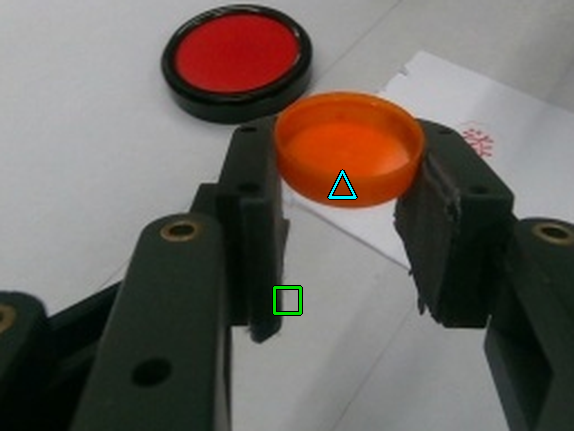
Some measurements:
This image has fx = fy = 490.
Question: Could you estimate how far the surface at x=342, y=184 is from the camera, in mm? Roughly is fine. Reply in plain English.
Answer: Close to 75 mm.

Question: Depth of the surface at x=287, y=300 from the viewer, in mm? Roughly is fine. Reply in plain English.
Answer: 167 mm.

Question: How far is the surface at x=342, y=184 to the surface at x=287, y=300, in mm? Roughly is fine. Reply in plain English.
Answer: ~98 mm

